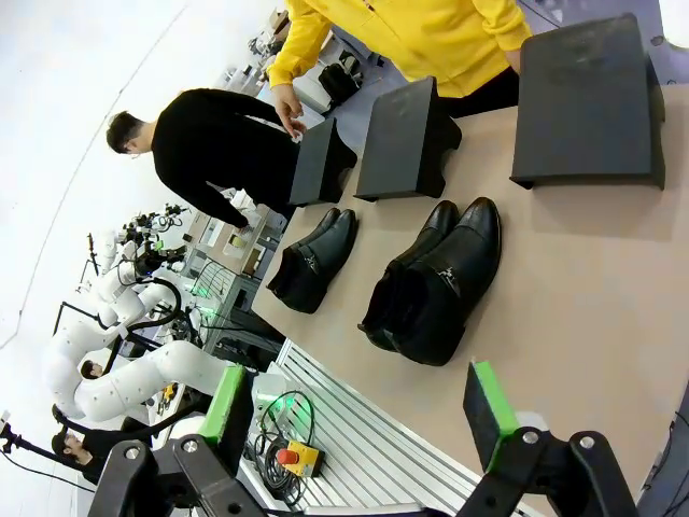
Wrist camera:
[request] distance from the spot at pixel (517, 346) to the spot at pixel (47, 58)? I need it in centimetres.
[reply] 592.8
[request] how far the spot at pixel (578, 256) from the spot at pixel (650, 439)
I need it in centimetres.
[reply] 24.6
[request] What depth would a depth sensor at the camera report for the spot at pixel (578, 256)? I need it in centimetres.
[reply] 43.6
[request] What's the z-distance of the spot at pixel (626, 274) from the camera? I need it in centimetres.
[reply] 37.1
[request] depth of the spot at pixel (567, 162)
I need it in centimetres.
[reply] 42.8
